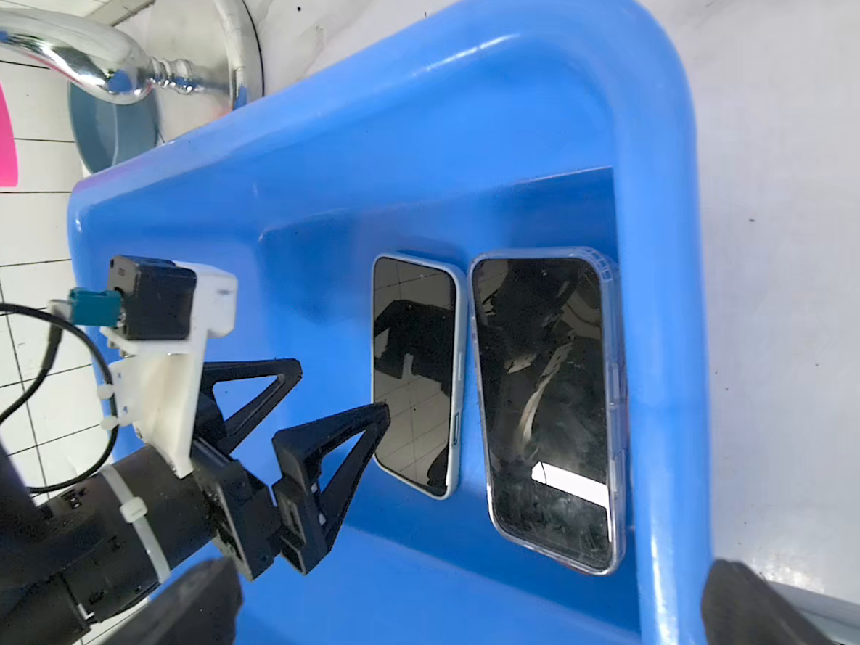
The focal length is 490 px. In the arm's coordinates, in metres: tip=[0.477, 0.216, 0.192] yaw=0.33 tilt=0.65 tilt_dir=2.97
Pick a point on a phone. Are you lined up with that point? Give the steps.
Phone: pixel (550, 366)
Going straight down, the gripper lands at: (676, 372)
Error right in the picture ≈ -0.052 m
Error up in the picture ≈ 0.001 m
Picture right, in the arm's axes = (cos(yaw), sin(yaw)) = (cos(0.33), sin(0.33)) = (0.946, 0.324)
Picture up, in the arm's axes = (-sin(yaw), cos(yaw)) = (-0.324, 0.946)
Move = error right · picture right + error up · picture up = -0.052 · (0.946, 0.324) + 0.001 · (-0.324, 0.946) = (-0.050, -0.016) m
New position = tip + move = (0.477, 0.216) + (-0.050, -0.016) = (0.427, 0.200) m
Distance to move = √((-0.050)² + (-0.016)²) = 0.052 m
Lined up (within 0.02 m)? 0.052 ≥ 0.02, so no
